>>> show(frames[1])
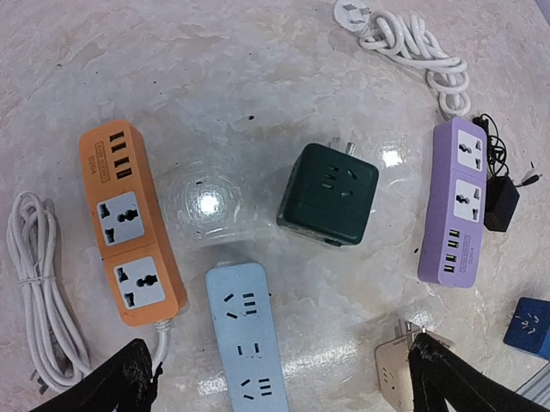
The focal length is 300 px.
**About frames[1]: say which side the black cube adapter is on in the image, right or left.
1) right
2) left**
1

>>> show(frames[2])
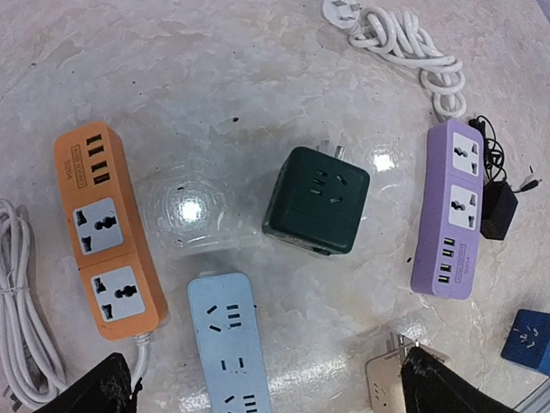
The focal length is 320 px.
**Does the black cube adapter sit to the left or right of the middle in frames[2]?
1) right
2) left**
1

